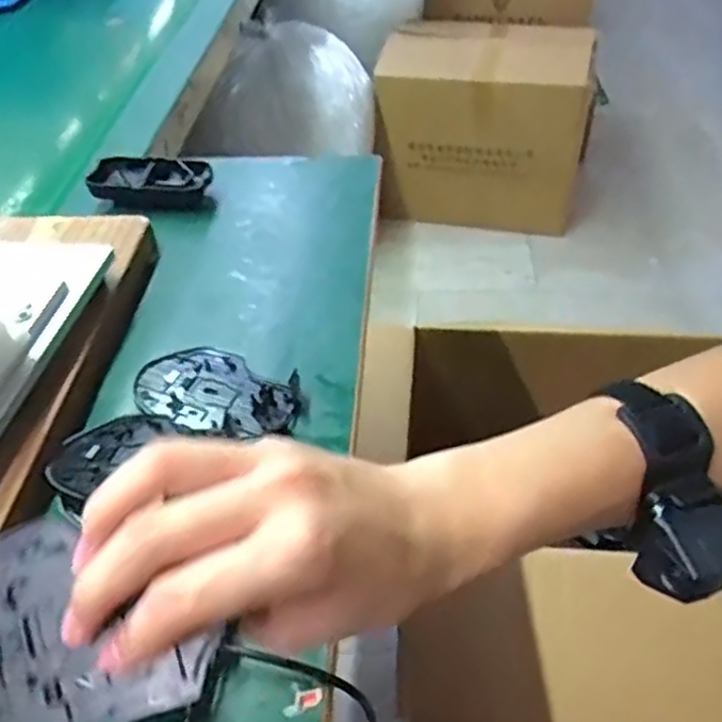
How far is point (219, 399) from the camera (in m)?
0.47
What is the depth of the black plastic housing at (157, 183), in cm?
66.5
